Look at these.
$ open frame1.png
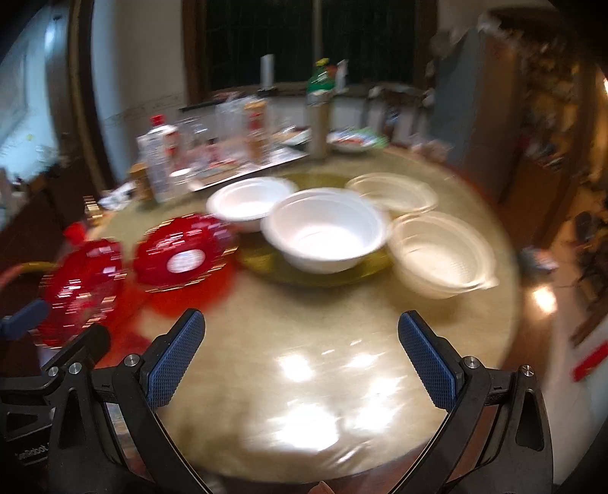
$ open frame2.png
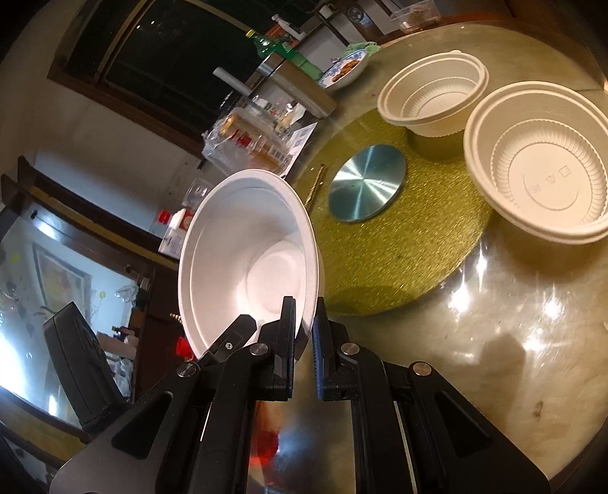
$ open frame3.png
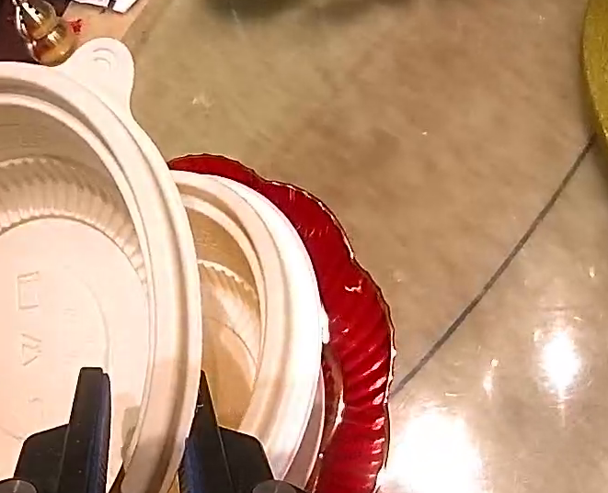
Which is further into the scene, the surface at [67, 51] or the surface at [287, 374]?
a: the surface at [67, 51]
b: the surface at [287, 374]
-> a
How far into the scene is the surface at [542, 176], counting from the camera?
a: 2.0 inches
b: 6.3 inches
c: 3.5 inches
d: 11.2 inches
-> d
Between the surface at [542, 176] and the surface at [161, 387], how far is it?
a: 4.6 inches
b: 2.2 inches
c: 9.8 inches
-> c
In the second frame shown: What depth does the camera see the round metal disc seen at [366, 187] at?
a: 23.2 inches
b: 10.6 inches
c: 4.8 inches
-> b
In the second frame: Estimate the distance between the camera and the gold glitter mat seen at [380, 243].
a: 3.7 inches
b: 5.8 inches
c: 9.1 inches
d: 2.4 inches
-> c
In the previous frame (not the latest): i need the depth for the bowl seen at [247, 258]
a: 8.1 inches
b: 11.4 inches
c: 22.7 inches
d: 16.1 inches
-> a
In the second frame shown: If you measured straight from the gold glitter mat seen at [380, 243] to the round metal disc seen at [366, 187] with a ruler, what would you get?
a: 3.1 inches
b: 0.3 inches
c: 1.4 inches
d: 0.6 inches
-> a
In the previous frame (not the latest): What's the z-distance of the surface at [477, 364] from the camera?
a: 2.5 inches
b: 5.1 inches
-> b
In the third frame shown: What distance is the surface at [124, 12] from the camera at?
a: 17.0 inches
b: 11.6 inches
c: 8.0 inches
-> a
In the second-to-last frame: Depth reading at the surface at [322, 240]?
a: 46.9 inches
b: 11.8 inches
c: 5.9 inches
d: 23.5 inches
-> b
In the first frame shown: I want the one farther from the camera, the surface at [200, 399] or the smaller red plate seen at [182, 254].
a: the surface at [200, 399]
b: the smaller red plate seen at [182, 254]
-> b
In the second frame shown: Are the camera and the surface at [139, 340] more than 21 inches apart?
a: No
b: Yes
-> b
